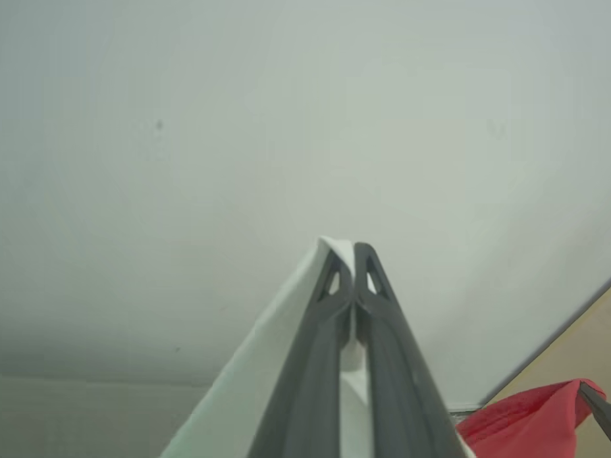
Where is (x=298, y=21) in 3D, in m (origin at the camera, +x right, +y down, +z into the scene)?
(-0.006, -0.237, 0.370)

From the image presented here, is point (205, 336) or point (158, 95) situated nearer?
point (158, 95)

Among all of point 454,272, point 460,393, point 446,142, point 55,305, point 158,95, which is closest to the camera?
point 158,95

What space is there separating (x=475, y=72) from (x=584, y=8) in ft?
0.699

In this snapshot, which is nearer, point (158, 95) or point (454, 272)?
point (158, 95)

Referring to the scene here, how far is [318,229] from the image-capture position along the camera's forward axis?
515 mm

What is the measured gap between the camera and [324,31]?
382mm

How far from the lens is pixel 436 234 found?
23.82 inches

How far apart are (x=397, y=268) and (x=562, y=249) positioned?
0.558 meters

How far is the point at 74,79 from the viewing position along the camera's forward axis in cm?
33.5

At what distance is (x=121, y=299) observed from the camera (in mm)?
459

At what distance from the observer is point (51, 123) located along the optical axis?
34.5 centimetres

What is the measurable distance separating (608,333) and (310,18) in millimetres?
1133

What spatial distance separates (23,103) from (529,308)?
115.1 centimetres

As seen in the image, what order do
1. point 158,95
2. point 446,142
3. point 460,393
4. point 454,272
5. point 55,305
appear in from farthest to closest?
point 460,393 > point 454,272 > point 446,142 > point 55,305 > point 158,95

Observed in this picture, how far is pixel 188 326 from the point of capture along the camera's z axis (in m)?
0.518

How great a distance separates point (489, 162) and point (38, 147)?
65.3cm

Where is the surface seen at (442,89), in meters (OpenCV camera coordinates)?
(0.205, -0.209, 0.460)

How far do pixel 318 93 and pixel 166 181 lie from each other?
220 mm

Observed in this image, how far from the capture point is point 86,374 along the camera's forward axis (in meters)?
0.496

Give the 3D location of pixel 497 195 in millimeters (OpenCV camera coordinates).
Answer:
(392, -70, 610)

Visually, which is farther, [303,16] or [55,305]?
[55,305]

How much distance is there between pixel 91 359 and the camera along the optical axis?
488mm
